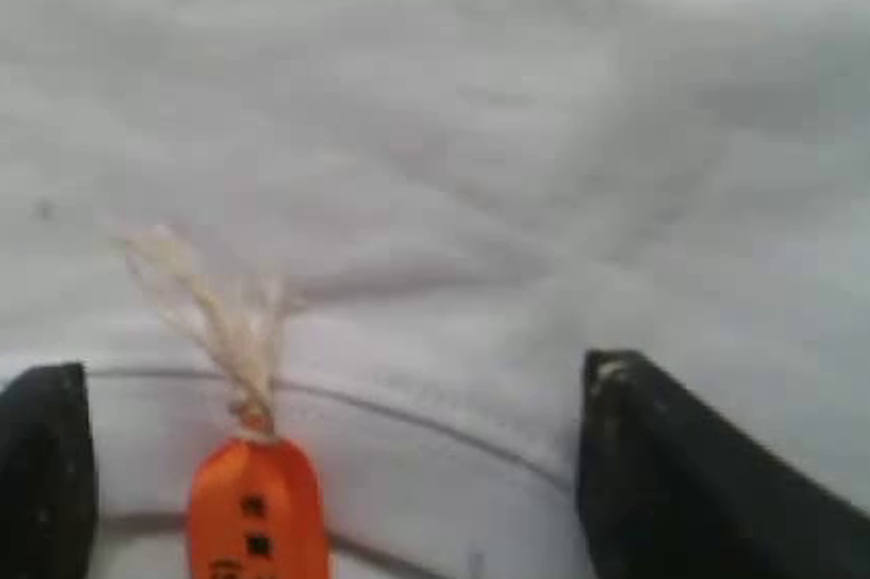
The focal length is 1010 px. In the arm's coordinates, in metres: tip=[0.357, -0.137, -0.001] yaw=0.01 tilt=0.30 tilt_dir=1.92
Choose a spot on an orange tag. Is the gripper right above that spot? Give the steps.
Orange tag: at (256, 559)
Spot straight below the gripper: (344, 391)
Offset right in the image ≈ -0.009 m
Offset up in the image ≈ -0.017 m
Image right, in the arm's axes = (cos(yaw), sin(yaw)) = (cos(0.01), sin(0.01)) = (1.000, 0.010)
Image up, in the arm's axes = (-sin(yaw), cos(yaw)) = (-0.010, 1.000)
Move = offset right · image right + offset up · image up = -0.009 · (1.000, 0.010) + (-0.017) · (-0.010, 1.000) = (-0.009, -0.017) m
New position = tip + move = (0.357, -0.137) + (-0.009, -0.017) = (0.348, -0.154) m
Distance to move = √((-0.009)² + (-0.017)²) = 0.019 m
Lined up (within 0.02 m)? 0.019 < 0.02, so yes
